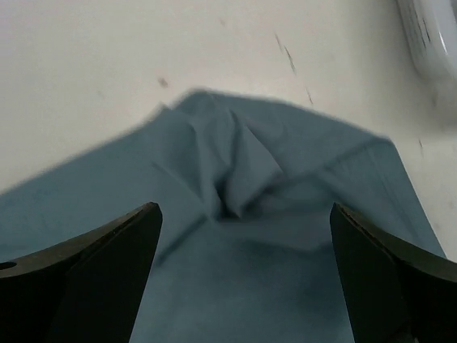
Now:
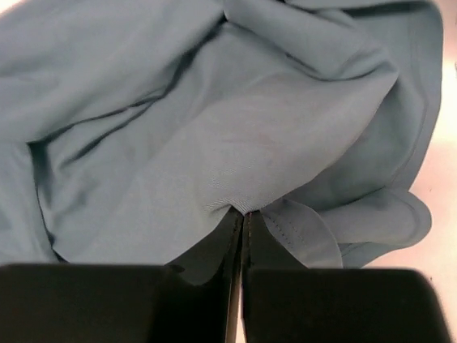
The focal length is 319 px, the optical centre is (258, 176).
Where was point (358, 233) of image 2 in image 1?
hidden
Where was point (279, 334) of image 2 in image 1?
on the gripper
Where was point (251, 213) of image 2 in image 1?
on the gripper
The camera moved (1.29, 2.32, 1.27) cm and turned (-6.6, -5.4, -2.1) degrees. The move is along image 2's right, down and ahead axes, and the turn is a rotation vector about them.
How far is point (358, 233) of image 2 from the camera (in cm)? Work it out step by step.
Same point in image 1: hidden, so can't triangulate
Depth by eye ≈ 23.3 cm
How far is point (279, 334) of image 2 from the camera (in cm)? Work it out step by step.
Same point in image 1: it moves with the camera, so can't triangulate
Depth by eye ≈ 3.0 cm
